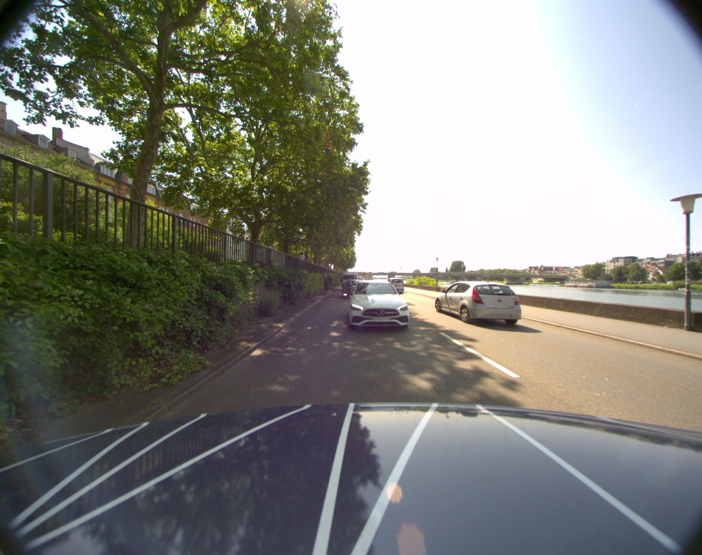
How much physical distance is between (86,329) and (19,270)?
0.78 metres

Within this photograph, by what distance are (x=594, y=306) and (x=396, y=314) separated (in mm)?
8862

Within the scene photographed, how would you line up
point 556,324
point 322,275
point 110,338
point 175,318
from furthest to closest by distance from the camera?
1. point 322,275
2. point 556,324
3. point 175,318
4. point 110,338

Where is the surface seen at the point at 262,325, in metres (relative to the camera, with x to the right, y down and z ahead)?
(-2.92, 1.47, 7.99)

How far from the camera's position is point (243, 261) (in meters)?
8.03

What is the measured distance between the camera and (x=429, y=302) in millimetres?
17652

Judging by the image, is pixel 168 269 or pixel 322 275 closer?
pixel 168 269

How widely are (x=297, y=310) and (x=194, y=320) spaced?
7.32 meters

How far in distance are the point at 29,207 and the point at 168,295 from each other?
169 cm

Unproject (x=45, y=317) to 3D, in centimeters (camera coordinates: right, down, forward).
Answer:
(-301, 36, 241)

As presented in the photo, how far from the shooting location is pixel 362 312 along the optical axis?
22.9ft

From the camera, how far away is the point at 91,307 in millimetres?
2752

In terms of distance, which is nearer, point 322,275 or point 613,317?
point 613,317

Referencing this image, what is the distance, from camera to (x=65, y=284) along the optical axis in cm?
271

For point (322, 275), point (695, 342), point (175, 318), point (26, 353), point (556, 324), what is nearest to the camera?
point (26, 353)

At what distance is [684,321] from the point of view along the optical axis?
23.7ft

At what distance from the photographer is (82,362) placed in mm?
2674

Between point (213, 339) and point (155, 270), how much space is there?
6.30 feet

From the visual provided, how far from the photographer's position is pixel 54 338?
2.39 metres

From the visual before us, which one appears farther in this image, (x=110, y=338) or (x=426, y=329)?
(x=426, y=329)

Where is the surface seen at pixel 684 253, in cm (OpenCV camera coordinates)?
(964, -77, 716)

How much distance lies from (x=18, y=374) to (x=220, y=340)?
3.35m

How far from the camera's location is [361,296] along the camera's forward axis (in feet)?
31.4
